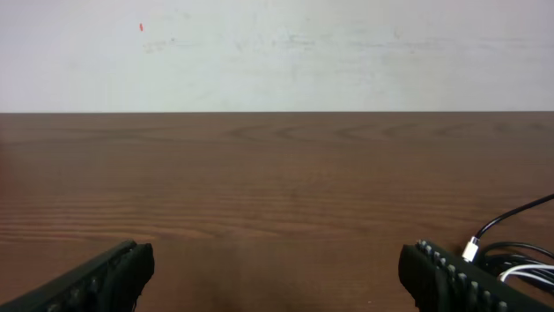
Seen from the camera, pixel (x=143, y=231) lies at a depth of 0.32 meters.
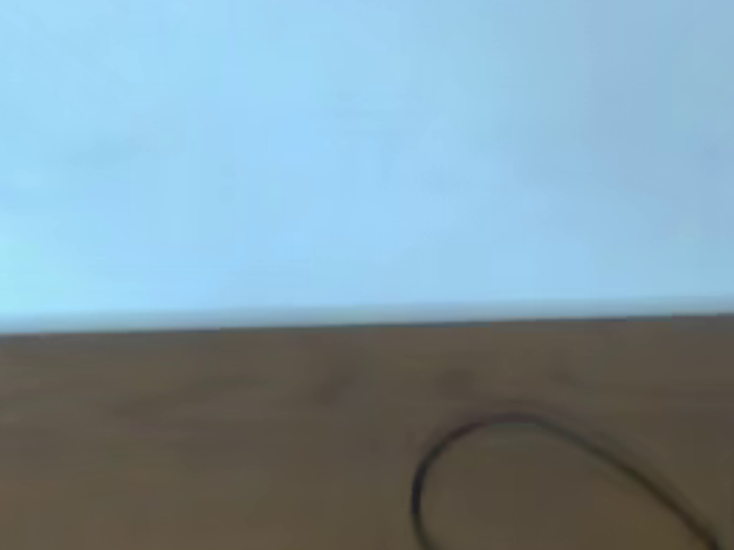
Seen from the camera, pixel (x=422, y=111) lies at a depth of 0.64 meters.
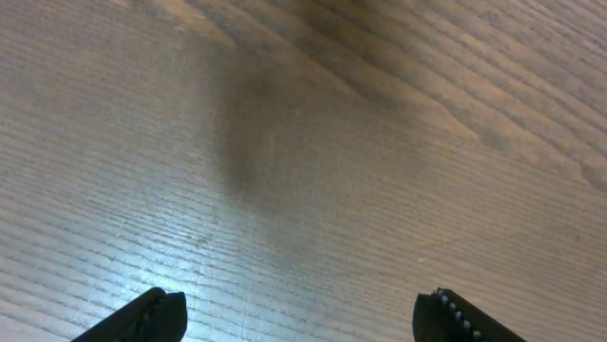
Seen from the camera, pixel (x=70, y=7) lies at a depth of 0.19 meters.
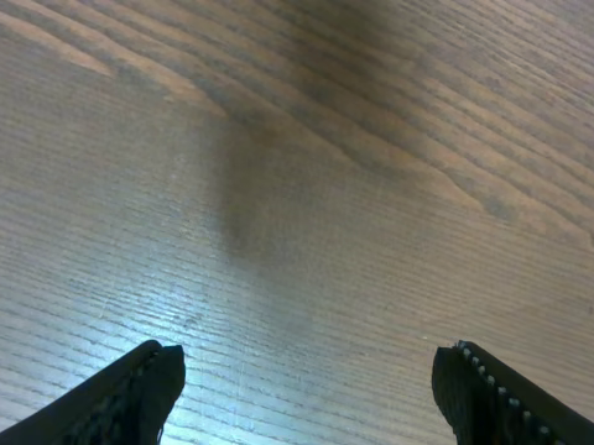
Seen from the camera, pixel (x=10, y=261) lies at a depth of 0.20 meters.
